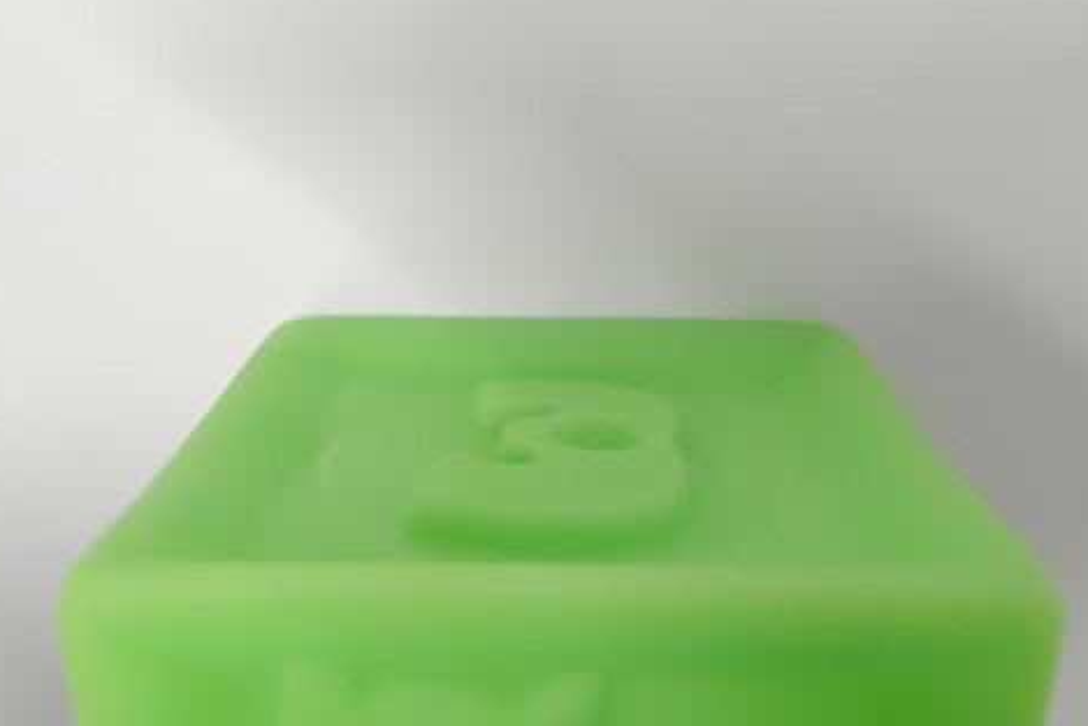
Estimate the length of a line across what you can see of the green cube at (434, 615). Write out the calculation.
Physical size ≈ 5.8 cm
Opposite edges: (63, 615), (1059, 615)
Size in pixels = 1059 − 63 = 996 px
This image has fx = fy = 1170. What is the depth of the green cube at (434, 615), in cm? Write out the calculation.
Distance from the camera = focal length × physical size / size in pixels = 1170 × 5.8 / 996 = 6.8 cm
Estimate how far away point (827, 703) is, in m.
0.071
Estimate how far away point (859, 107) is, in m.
0.105
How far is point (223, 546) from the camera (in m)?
0.072
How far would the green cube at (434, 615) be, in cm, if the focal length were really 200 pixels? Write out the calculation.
Distance from the camera = focal length × physical size / size in pixels = 200 × 5.8 / 996 = 1.2 cm
